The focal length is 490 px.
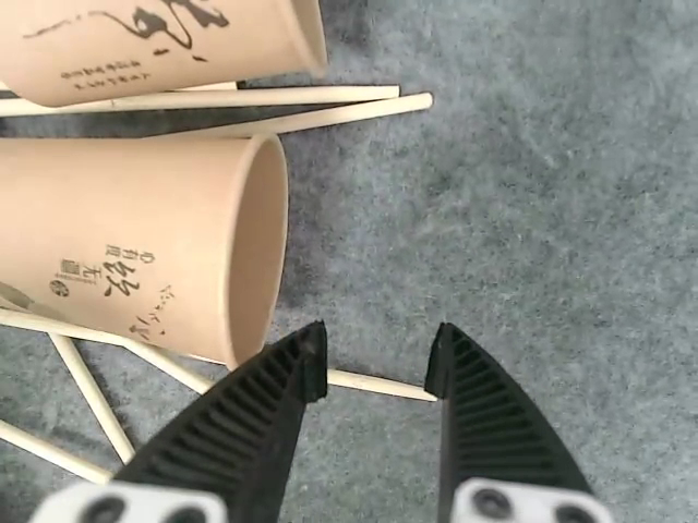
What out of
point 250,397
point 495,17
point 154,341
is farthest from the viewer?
point 495,17

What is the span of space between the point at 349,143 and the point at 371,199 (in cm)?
2.3

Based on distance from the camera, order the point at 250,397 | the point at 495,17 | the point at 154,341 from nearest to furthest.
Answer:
the point at 250,397
the point at 154,341
the point at 495,17

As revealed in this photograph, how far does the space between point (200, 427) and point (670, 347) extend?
0.626 ft

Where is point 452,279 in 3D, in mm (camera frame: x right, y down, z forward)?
(43, 8, 194)

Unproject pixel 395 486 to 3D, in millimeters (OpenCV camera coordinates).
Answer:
(22, 96, 207)

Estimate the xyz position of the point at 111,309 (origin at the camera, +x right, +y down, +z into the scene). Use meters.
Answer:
(-0.063, 0.014, 0.134)

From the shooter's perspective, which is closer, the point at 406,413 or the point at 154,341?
the point at 154,341

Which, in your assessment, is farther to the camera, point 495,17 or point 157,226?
point 495,17

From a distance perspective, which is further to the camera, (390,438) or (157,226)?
(390,438)

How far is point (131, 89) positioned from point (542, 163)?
0.14m

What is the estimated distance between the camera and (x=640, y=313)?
0.646ft

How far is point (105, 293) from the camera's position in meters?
0.13

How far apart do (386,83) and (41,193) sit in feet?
0.39

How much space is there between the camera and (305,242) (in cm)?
19.2

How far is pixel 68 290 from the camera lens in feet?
0.44

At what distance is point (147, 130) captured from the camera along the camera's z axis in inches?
7.25

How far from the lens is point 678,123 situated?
0.18 meters

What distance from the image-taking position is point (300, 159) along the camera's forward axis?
0.614 ft

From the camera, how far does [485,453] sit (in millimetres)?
87

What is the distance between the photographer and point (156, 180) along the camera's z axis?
0.13 meters

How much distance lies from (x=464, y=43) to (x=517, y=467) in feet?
0.49

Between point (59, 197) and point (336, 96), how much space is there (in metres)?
0.10
